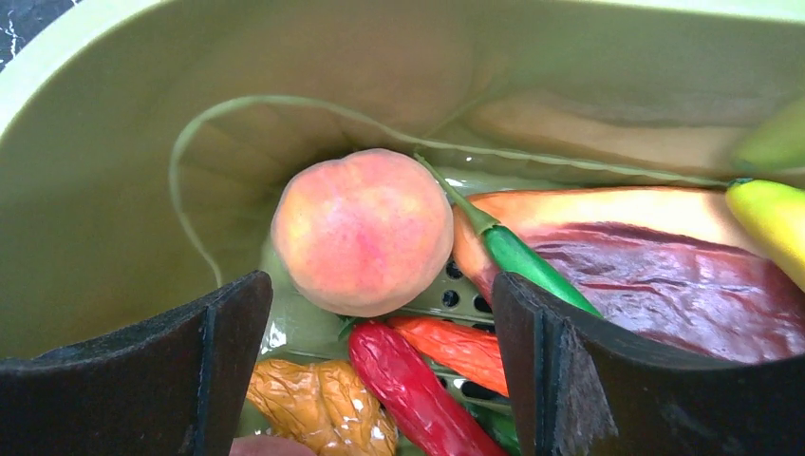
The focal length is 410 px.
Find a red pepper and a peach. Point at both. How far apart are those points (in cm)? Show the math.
Red pepper: at (408, 389), depth ≈ 19.1 cm
Peach: at (364, 231), depth ≈ 15.3 cm
Difference in the image plane ≈ 7.6 cm
Depth difference = 19.1 - 15.3 = 3.8 cm
Distance = √(difference in the image plane² + depth difference²) = √(7.6² + 3.8²) = 8.5 cm
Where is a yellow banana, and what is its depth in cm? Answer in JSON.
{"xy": [769, 223], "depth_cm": 15.1}
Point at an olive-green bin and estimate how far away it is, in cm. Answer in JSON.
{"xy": [96, 190], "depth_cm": 10.1}
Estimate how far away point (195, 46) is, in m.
0.09
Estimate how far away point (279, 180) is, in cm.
17.9
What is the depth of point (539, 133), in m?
0.15
